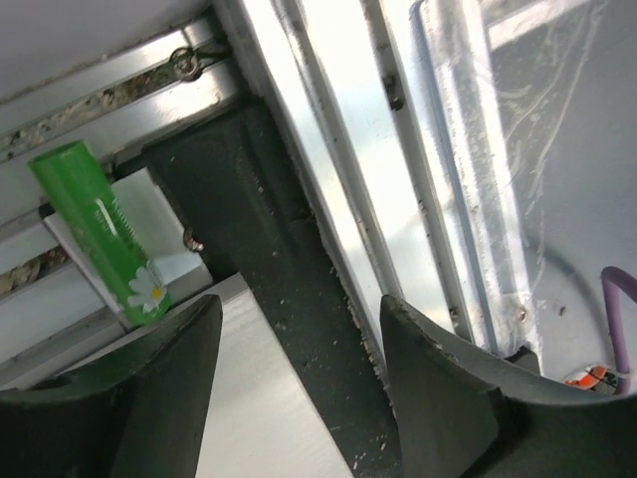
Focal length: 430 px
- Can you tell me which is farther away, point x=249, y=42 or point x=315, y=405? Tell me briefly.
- Point x=315, y=405 lies farther out.
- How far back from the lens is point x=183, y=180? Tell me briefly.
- The depth is 144 mm.
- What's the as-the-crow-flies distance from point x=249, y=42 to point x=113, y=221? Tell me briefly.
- About 71 mm, straight-line.
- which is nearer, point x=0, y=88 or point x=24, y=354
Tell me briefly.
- Point x=0, y=88 is closer to the camera.
